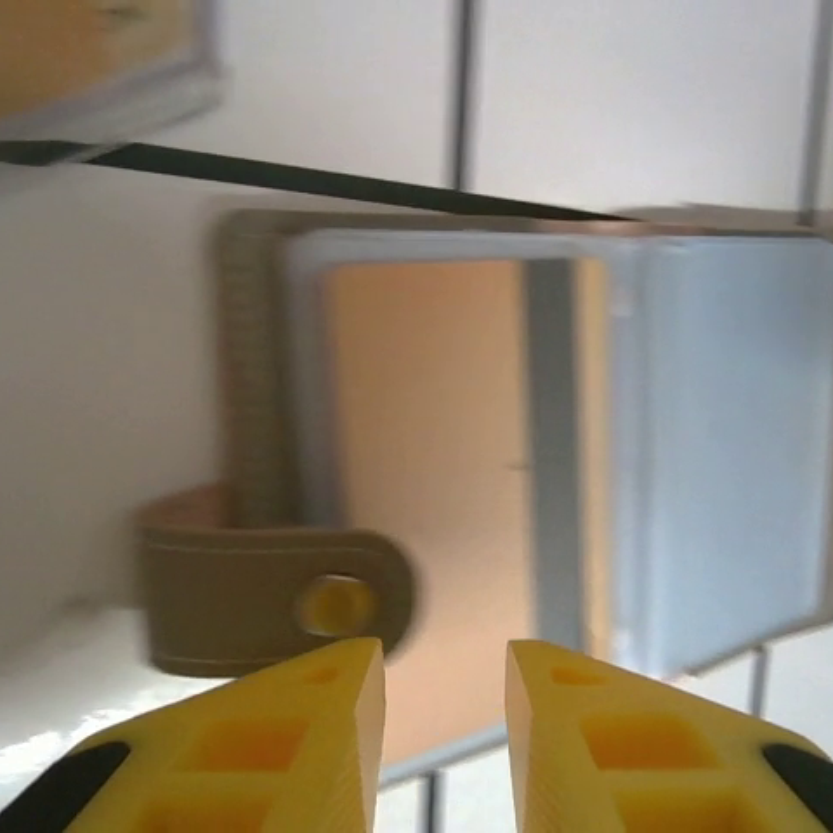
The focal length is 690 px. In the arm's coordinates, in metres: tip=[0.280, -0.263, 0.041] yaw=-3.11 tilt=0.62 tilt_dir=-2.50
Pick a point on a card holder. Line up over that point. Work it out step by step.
Card holder: at (717, 434)
Going straight down, the gripper lands at: (398, 631)
Offset right in the picture ~ 0.084 m
Offset up in the picture ~ 0.023 m
Picture right, in the arm's axes = (cos(yaw), sin(yaw)) = (cos(-3.11), sin(-3.11)) = (-1.000, -0.032)
Picture up, in the arm's axes = (-sin(yaw), cos(yaw)) = (0.032, -1.000)
Move = offset right * picture right + offset up * picture up = 0.084 * (-1.000, -0.032) + 0.023 * (0.032, -1.000) = (-0.083, -0.026) m
Target = tip + move = (0.280, -0.263) + (-0.083, -0.026) = (0.197, -0.289) m
Length of the move = sqrt((-0.083)**2 + (-0.026)**2) = 0.087 m
Lined up before moving (within 0.02 m)? 0.087 >= 0.02, so no
